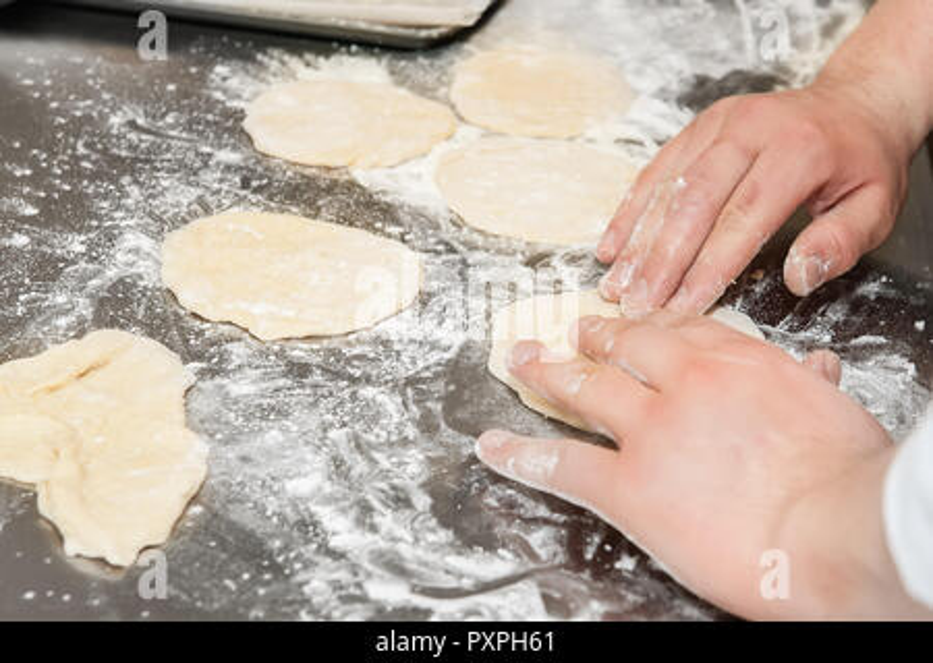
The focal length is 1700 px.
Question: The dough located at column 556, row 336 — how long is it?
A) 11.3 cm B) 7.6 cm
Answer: A)

